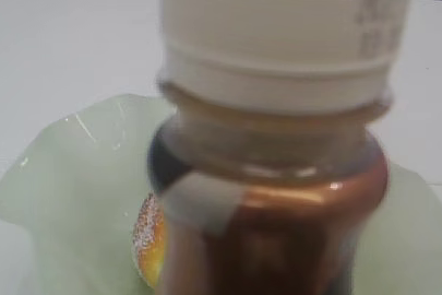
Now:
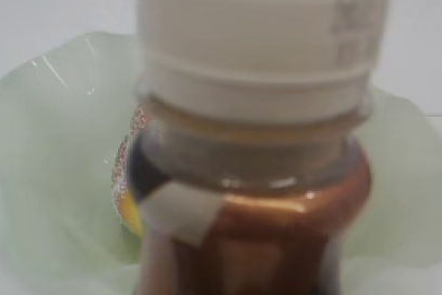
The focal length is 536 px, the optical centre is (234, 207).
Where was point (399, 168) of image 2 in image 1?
[408, 238]
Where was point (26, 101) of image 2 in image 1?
[58, 155]
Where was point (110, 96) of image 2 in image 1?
[135, 153]
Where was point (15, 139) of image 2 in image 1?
[47, 192]
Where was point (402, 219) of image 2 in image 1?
[409, 288]
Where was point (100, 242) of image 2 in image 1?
[118, 293]
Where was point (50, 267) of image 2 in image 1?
out of view
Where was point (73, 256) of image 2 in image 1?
out of view
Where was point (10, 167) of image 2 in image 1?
[40, 219]
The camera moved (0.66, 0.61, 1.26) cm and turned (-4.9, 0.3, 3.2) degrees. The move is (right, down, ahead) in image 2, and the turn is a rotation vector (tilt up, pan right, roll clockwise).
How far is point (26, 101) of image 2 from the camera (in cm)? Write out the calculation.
In image 1: (58, 155)
Lens distortion: small
With the camera's turn undone = (58, 155) rotated by (4.9, -0.3, -3.2) degrees = (49, 118)
Shift in x = 49 − 26 = 23 px
Pixels from centre = 49 − 234 = -185 px
Depth = (focal length × move right − pixels from centre × move ahead) / shift = (536 × 0.66 − (-185) × 1.26) / 23 = (353.76 − (-233.1)) / 23 = 586.86 / 23 = 25.5 cm
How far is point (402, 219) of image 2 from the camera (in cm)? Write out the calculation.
In image 1: (409, 288)
Lens distortion: small
With the camera's turn undone = (409, 288) rotated by (4.9, -0.3, -3.2) degrees = (407, 232)
Shift in y = 232 − 219 = 13 px
Pixels from centre = 232 − 207 = 25 px
Depth = (focal length × move down − pixels from centre × move ahead) / shift = (536 × 0.61 − 25 × 1.26) / 13 = (326.96 − 31.5) / 13 = 295.46 / 13 = 22.7 cm
